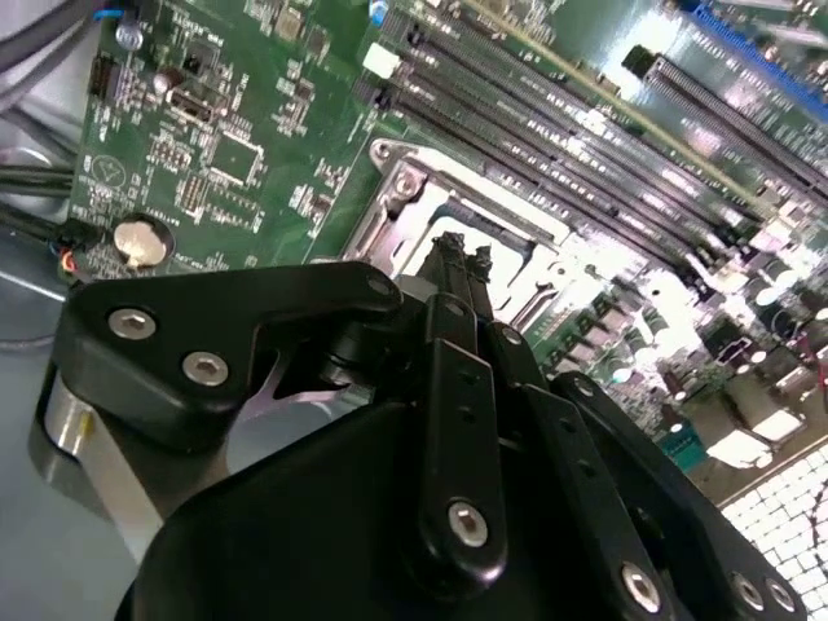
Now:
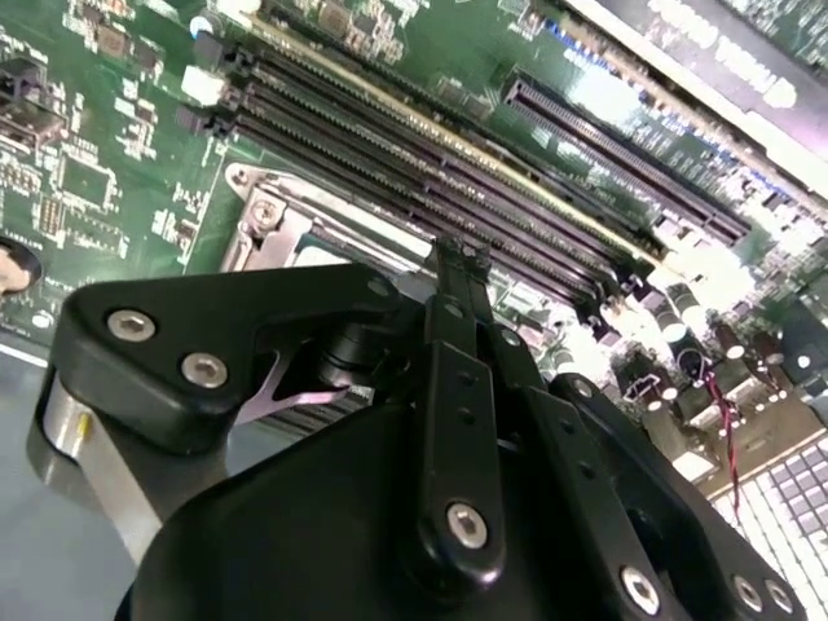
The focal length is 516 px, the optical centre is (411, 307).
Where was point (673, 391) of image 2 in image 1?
[762, 354]
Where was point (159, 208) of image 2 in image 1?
[300, 183]
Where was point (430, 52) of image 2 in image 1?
[574, 36]
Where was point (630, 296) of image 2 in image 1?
[734, 260]
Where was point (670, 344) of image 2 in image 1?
[762, 308]
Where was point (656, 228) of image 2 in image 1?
[758, 196]
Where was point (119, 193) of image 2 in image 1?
[264, 169]
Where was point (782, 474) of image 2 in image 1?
out of view
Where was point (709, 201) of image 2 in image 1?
[813, 168]
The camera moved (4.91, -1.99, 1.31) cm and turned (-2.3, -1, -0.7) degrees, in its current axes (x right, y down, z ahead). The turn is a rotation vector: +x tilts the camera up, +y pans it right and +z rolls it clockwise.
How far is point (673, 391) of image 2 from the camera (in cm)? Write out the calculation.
In image 1: (762, 354)
Lens distortion: small
Without the rotation = (762, 354) rotated by (2.3, 1, 0.7) degrees = (774, 338)
Parallax in x = 774 - 673 = 101 px
Pixels from centre = 774 - 411 = 363 px
Depth = (focal length · move right - pixels from centre · move ahead) / parallax = (516 · 4.91 - 363 · 1.31) / 101 = (2533.56 - 475.53) / 101 = 2058.03 / 101 = 20.4 cm
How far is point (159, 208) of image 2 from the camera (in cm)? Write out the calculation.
In image 1: (300, 183)
Lens distortion: small
Without the rotation = (300, 183) rotated by (2.3, 1, 0.7) degrees = (310, 160)
Parallax in x = 310 - 159 = 151 px
Pixels from centre = 310 - 411 = -101 px
Depth = (focal length · move right - pixels from centre · move ahead) / parallax = (516 · 4.91 - (-101) · 1.31) / 151 = (2533.56 - (-132.31)) / 151 = 2665.87 / 151 = 17.7 cm
